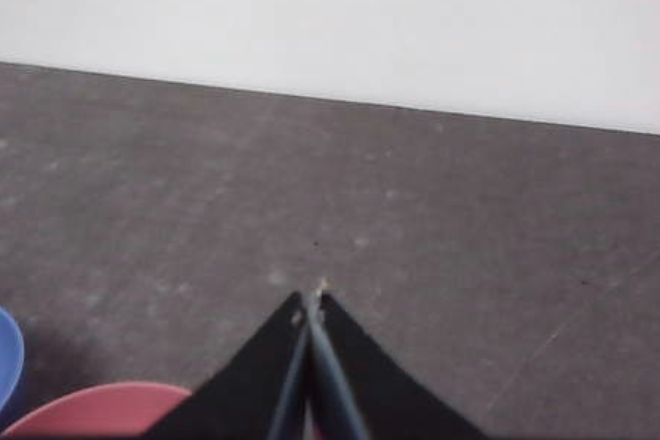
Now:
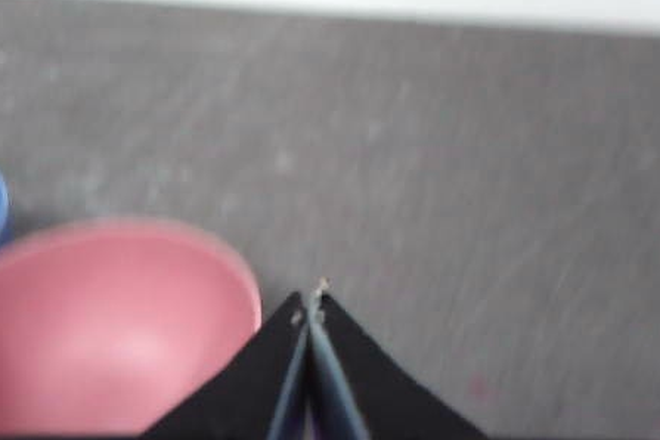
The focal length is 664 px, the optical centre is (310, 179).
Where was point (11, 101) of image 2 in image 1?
[12, 198]
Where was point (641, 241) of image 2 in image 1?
[611, 371]
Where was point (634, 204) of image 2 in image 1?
[605, 329]
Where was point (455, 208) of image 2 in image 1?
[439, 331]
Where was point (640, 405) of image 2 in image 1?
out of view
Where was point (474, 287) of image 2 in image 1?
hidden
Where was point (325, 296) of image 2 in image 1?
on the gripper
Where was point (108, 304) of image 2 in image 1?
out of view
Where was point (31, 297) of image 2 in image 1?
out of view
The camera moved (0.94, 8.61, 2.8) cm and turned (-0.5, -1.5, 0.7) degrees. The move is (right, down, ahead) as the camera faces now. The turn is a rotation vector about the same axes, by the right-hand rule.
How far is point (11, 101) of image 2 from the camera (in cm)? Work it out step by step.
Match in image 1: (12, 198)
Lens distortion: small
Corrected for the turn = (12, 198) rotated by (0.5, 1.5, -0.7) degrees = (33, 196)
Parallax in y = 196 - 101 = 95 px
Pixels from centre = 196 - 179 = 17 px
Depth = (focal length * move down - pixels from centre * move ahead) / parallax = (664 * 8.61 - 17 * 2.8) / 95 = (5717.04 - 47.6) / 95 = 5669.44 / 95 = 59.7 cm
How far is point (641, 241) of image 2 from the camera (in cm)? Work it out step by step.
Match in image 1: (611, 371)
Lens distortion: small
Corrected for the turn = (611, 371) rotated by (0.5, 1.5, -0.7) degrees = (634, 363)
Parallax in y = 363 - 241 = 122 px
Pixels from centre = 363 - 179 = 184 px
Depth = (focal length * move down - pixels from centre * move ahead) / parallax = (664 * 8.61 - 184 * 2.8) / 122 = (5717.04 - 515.2) / 122 = 5201.84 / 122 = 42.6 cm
